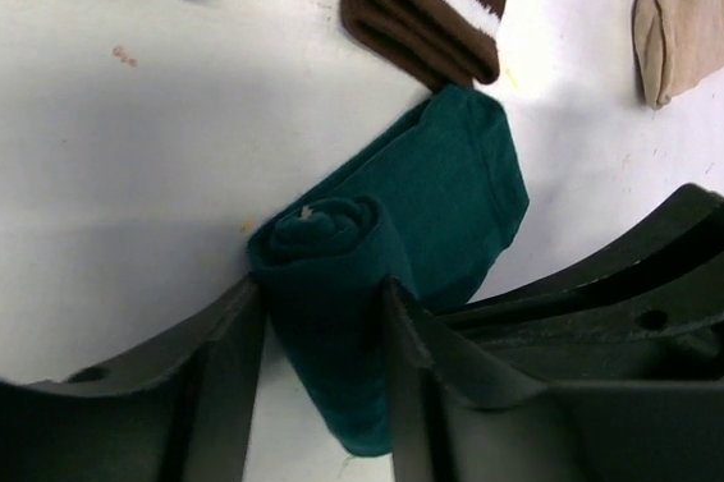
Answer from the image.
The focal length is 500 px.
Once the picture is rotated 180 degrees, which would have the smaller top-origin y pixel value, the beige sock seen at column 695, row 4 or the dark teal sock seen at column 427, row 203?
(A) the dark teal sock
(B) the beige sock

A

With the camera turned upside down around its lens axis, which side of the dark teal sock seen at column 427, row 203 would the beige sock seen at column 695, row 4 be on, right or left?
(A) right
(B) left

B

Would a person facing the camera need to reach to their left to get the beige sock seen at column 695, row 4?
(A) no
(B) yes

B

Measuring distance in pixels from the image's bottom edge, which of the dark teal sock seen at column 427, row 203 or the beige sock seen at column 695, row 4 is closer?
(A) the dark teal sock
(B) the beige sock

A

